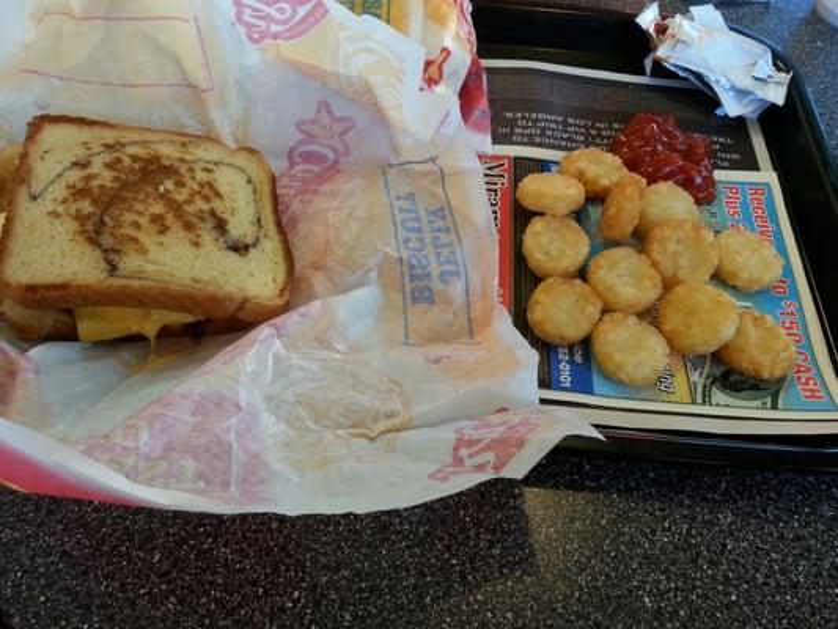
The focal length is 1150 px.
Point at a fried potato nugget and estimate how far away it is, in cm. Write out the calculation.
Pixel: (629, 349)
Opposite edges: (596, 324), (661, 371)
Apparent span = √((661 - 596)² + (371 - 324)²) = 80 px
Real span ≈ 3.2 cm
Distance from the camera = focal length × real span / apparent span = 1150 × 3.2 / 80 = 46.0 cm
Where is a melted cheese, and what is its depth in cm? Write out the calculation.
Pixel: (124, 323)
Opposite edges: (76, 324), (197, 320)
Apparent span = √((197 - 76)² + (324 - 320)²) = 121 px
Real span ≈ 4.7 cm
Distance from the camera = focal length × real span / apparent span = 1150 × 4.7 / 121 = 44.7 cm
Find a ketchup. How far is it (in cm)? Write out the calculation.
Pixel: (667, 154)
Opposite edges: (623, 128), (714, 183)
Apparent span = √((714 - 623)² + (183 - 128)²) = 106 px
Real span ≈ 5.0 cm
Distance from the camera = focal length × real span / apparent span = 1150 × 5.0 / 106 = 54.2 cm
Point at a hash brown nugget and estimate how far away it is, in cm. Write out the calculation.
Pixel: (697, 318)
Opposite edges: (657, 316), (738, 320)
Apparent span = √((738 - 657)² + (320 - 316)²) = 81 px
Real span ≈ 3.3 cm
Distance from the camera = focal length × real span / apparent span = 1150 × 3.3 / 81 = 46.9 cm
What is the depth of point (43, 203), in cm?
45.0
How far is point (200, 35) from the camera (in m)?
0.47
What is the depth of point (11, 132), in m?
0.48
